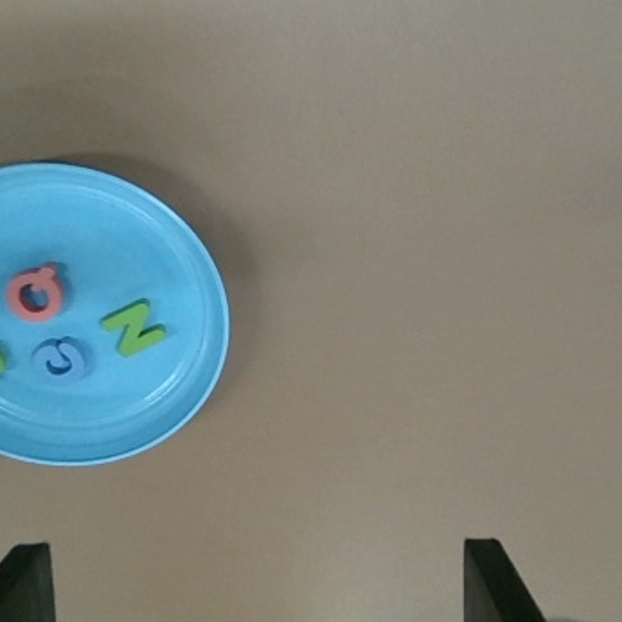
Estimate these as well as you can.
The blue plate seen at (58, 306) appears at a camera distance of 0.421 metres.
From the hand camera's perspective, the blue plate is offset from the gripper centerline by 0.025 metres up.
Measured left/right from the fingertips, the blue plate sits 0.136 metres left.
